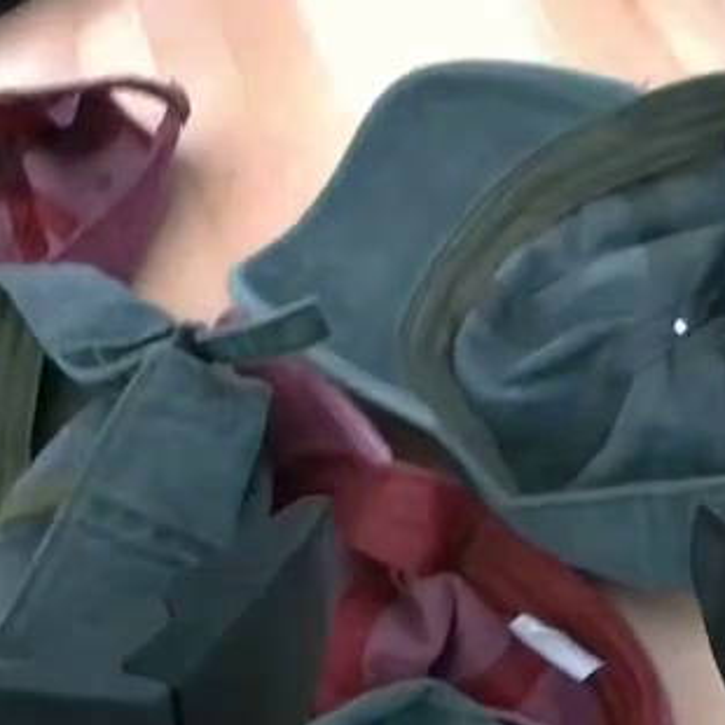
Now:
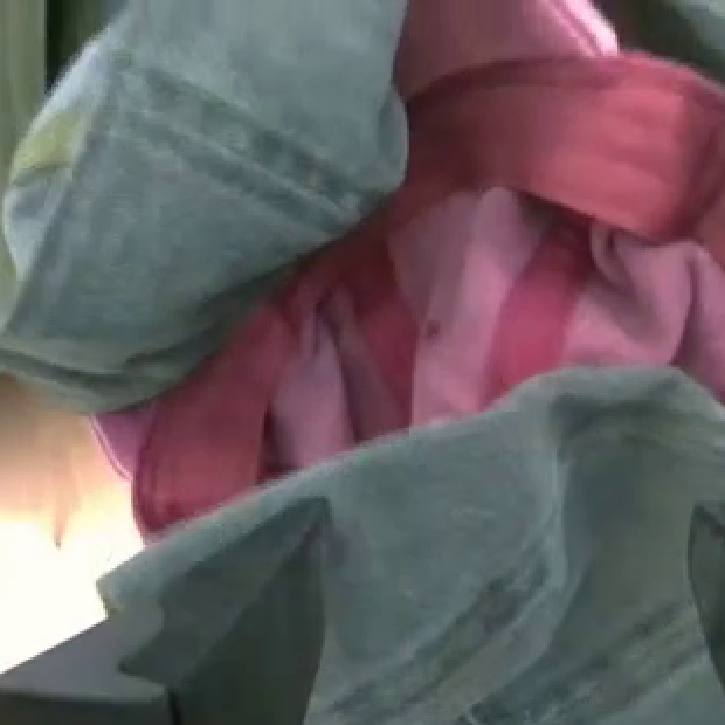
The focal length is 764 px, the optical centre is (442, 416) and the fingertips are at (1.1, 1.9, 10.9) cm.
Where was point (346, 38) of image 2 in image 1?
[219, 468]
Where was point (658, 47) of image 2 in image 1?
[414, 457]
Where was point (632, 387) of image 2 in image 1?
[405, 696]
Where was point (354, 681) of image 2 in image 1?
out of view
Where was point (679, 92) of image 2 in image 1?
[427, 485]
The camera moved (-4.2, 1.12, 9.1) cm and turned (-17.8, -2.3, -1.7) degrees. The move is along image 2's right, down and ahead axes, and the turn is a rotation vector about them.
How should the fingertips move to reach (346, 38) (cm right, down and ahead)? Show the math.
In image 1: (219, 468)
Lens distortion: small
With the camera's turn undone = (219, 468) rotated by (17.8, 2.3, 1.7) degrees = (248, 221)
Disparity in y = 221 - 38 = 183 px
Pixels from centre = 221 - 416 = -195 px
Depth = (focal length × move down - pixels from centre × move ahead) / disparity = (764 × 1.12 - (-195) × 9.1) / 183 = (855.68 - (-1774.5)) / 183 = 2630.18 / 183 = 14.4 cm
Right of the camera = (x - centre x) × depth / focal length = (346 - 442) × 14.4 / 764 = -1.8 cm
Down from the camera = (y - centre y) × depth / focal length = (38 - 416) × 14.4 / 764 = -7.1 cm
Offset = (right, down, depth) - fingertips = (-1.8, -7.1, 14.4) - (1.1, 1.9, 10.9) = (-2.9, -9.0, 3.5) cm
Would the fingertips close on that exact spot? no
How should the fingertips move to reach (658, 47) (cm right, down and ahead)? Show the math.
In image 1: (414, 457)
Lens distortion: small
With the camera's turn undone = (414, 457) rotated by (17.8, 2.3, 1.7) degrees = (447, 215)
Disparity in x = 447 - 658 = -211 px
Pixels from centre = 447 - 442 = 5 px
Depth = (focal length × move right - pixels from centre × move ahead) / disparity = (764 × (-4.2) - 5 × 9.1) / (-211) = (-3208.8 - 45.5) / (-211) = -3254.3 / (-211) = 15.4 cm
Right of the camera = (x - centre x) × depth / focal length = (658 - 442) × 15.4 / 764 = 4.4 cm
Down from the camera = (y - centre y) × depth / focal length = (47 - 416) × 15.4 / 764 = -7.4 cm
Offset = (right, down, depth) - fingertips = (4.4, -7.4, 15.4) - (1.1, 1.9, 10.9) = (3.3, -9.3, 4.5) cm
Would the fingertips close on that exact spot? no
